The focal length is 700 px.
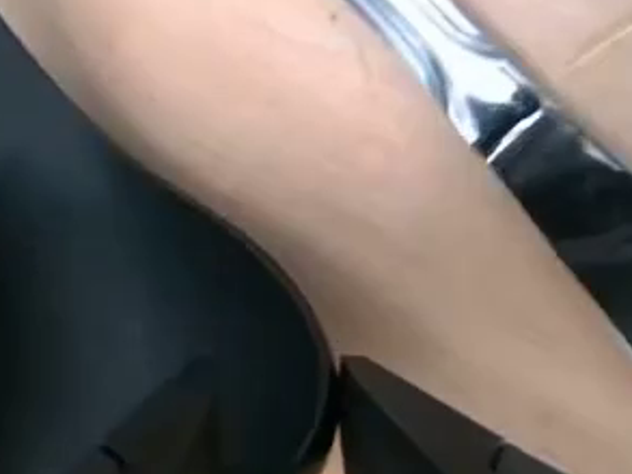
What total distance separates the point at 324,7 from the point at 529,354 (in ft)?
0.175

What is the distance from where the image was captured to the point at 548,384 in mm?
95

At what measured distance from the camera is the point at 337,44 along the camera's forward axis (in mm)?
97

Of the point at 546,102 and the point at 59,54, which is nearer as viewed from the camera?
the point at 546,102

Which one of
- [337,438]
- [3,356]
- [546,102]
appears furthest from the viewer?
[3,356]

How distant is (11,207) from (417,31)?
84mm

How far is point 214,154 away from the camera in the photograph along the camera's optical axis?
0.110 m

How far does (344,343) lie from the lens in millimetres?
105

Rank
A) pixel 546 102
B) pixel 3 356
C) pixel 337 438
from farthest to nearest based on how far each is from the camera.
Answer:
1. pixel 3 356
2. pixel 337 438
3. pixel 546 102

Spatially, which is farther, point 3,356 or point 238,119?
point 3,356

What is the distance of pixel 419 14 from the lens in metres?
0.091

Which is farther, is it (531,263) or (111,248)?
(111,248)

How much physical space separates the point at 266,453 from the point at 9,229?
0.225 ft

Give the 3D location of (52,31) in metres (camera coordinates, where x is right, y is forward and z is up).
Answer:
(-0.046, 0.118, 0.036)

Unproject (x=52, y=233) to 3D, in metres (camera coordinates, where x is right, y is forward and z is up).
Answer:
(-0.050, 0.126, 0.001)

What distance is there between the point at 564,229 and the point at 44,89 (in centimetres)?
8.7

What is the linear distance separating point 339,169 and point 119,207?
41 millimetres

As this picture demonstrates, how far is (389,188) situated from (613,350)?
3.4 cm

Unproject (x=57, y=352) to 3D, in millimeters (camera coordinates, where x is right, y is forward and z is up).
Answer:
(-51, 131, -23)

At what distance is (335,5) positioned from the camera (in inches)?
3.77

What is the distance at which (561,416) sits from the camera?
95mm

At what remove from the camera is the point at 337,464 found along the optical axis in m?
0.112

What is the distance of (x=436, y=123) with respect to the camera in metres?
0.093
